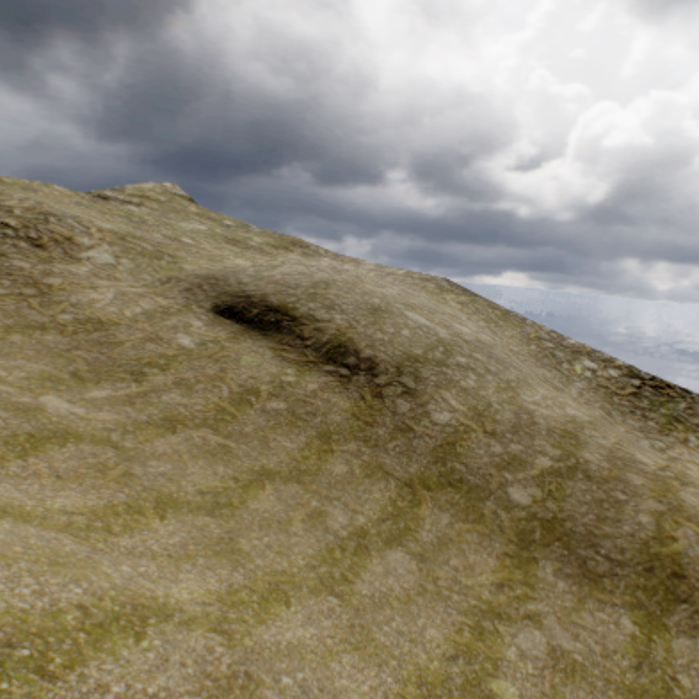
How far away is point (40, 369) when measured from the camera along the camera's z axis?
16.2 metres

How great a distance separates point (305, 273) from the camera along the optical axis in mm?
26802

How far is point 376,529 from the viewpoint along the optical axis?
13685 mm

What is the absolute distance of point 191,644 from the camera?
24.2 feet

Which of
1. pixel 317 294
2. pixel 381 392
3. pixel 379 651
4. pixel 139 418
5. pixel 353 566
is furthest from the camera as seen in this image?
pixel 317 294

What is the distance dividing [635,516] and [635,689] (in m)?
5.61

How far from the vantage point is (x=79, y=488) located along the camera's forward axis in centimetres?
1132

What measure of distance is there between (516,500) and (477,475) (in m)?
1.29

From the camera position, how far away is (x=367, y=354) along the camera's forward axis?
69.3 feet

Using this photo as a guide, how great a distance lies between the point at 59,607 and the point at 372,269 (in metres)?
39.2

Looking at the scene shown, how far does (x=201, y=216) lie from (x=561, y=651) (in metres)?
46.8

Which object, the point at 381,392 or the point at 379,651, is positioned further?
the point at 381,392

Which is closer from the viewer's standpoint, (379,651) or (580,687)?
(379,651)

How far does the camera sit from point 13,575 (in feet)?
23.3

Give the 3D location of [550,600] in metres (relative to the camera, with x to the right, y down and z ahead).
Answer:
(4.57, 5.65, 12.73)

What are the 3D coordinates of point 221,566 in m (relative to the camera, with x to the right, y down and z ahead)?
(-2.21, 3.81, 10.38)

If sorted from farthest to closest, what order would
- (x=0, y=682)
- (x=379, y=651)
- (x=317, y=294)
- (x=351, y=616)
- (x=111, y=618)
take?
(x=317, y=294)
(x=351, y=616)
(x=379, y=651)
(x=111, y=618)
(x=0, y=682)

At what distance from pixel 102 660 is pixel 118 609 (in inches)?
41.1

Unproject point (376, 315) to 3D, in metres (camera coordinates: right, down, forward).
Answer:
(1.20, -1.44, 23.87)

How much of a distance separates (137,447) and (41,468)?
2.46 m

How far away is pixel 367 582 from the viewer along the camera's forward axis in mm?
11566

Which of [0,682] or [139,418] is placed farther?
[139,418]

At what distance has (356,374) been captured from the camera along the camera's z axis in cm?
2037
